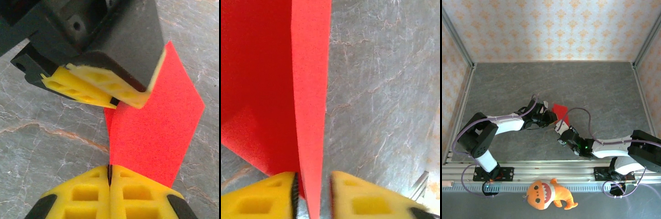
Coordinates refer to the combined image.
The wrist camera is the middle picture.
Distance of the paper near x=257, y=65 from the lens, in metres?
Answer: Approximately 0.087 m.
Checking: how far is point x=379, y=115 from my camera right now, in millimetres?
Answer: 280 mm from the camera.
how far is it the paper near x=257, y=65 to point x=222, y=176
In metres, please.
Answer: ~0.071 m
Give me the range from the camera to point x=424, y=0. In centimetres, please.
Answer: Roughly 31.9 cm.
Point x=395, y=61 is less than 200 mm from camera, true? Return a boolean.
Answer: false
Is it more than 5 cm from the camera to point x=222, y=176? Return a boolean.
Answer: true
